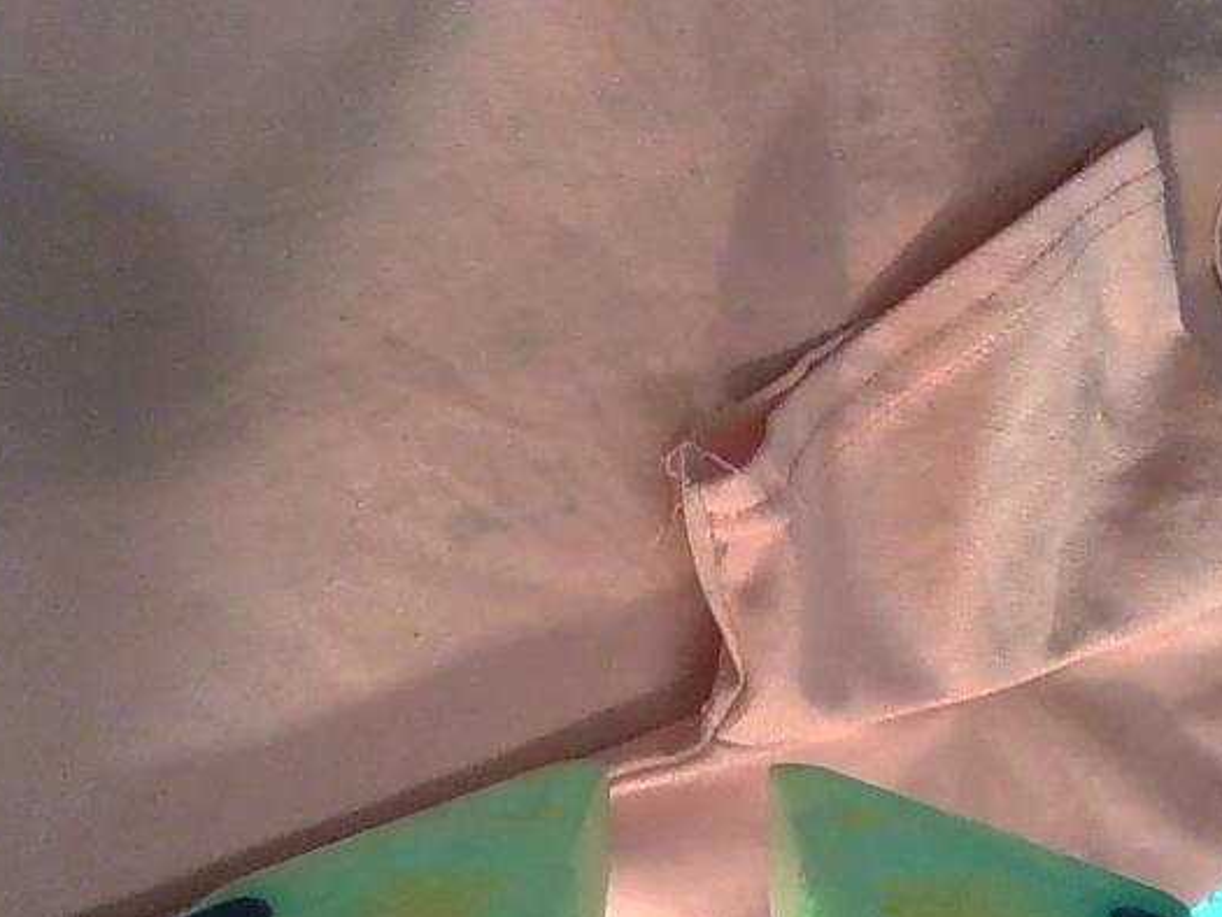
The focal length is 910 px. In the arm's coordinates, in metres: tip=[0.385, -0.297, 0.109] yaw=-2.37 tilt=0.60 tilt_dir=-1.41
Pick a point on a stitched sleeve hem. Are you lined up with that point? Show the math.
Stitched sleeve hem: pixel (955, 343)
Where the gripper would land if lowered straight down: (516, 656)
Offset right in the image ~ 0.095 m
Offset up in the image ~ 0.066 m
Image right, in the arm's axes = (cos(yaw), sin(yaw)) = (cos(-2.37), sin(-2.37)) = (-0.717, -0.697)
Image up, in the arm's axes = (-sin(yaw), cos(yaw)) = (0.697, -0.717)
Move = offset right * image right + offset up * image up = 0.095 * (-0.717, -0.697) + 0.066 * (0.697, -0.717) = (-0.022, -0.114) m
New position = tip + move = (0.385, -0.297) + (-0.022, -0.114) = (0.363, -0.411) m
Distance to move = sqrt((-0.022)**2 + (-0.114)**2) = 0.116 m
Lined up (within 0.02 m)? 0.116 >= 0.02, so no
